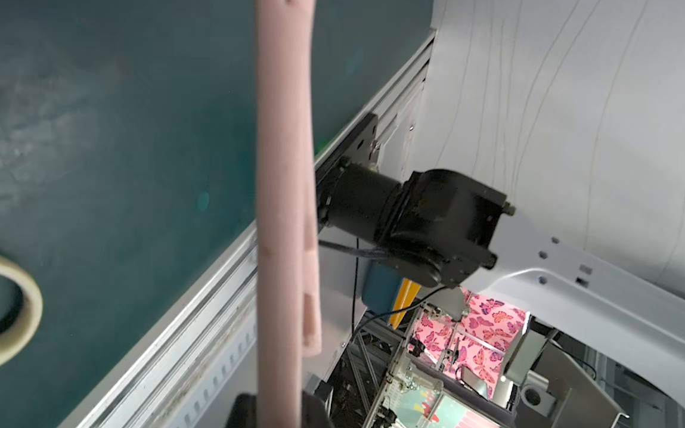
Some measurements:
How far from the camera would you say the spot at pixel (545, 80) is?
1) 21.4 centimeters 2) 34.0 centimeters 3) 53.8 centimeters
3
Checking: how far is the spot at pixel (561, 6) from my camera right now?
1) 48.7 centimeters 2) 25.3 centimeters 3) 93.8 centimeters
1
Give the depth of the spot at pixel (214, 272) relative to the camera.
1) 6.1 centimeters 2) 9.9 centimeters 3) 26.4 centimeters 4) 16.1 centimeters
3
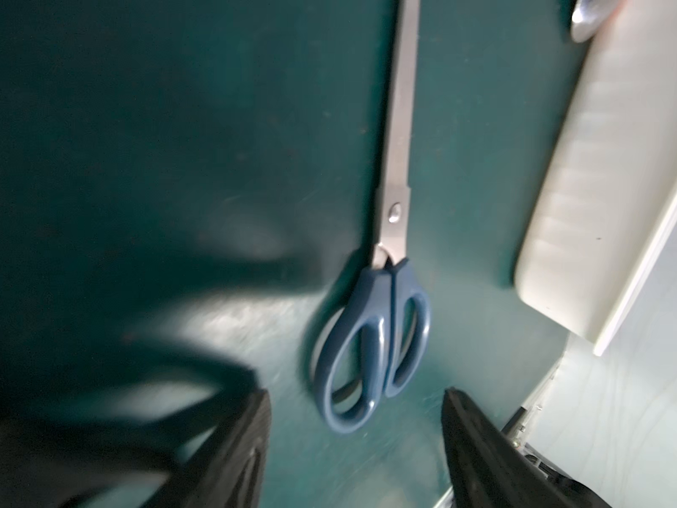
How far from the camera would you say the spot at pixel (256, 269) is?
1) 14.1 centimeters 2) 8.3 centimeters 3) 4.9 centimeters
2
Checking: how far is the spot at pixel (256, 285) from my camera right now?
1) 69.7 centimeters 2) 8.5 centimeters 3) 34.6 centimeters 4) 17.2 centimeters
2
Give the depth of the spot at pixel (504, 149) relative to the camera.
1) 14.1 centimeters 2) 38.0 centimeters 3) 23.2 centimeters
1
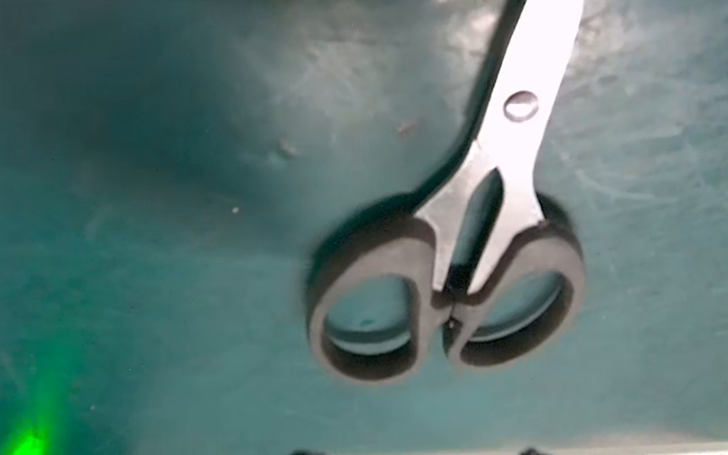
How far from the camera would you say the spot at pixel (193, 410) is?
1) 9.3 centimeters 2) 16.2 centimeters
2
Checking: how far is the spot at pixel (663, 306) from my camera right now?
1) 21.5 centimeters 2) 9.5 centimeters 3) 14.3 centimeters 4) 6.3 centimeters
3
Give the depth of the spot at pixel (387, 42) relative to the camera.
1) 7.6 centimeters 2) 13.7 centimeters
1
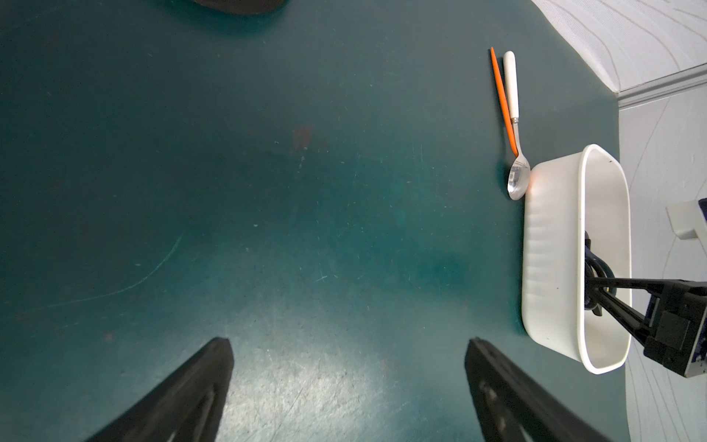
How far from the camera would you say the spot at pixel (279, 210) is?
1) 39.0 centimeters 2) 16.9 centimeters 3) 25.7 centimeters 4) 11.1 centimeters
2
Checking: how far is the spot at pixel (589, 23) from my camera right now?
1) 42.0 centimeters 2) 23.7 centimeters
1
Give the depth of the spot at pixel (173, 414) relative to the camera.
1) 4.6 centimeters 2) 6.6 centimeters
2
